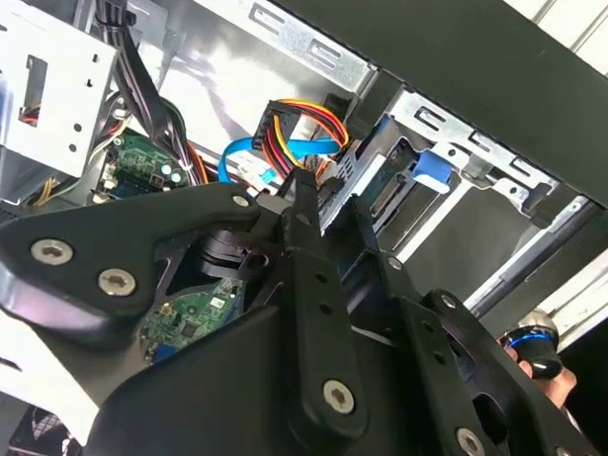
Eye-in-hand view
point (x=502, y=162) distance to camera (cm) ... 15.8
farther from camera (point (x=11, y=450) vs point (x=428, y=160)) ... point (x=11, y=450)
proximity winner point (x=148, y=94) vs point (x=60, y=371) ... point (x=60, y=371)
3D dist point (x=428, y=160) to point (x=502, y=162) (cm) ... 2.9
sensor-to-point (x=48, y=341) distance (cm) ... 6.1
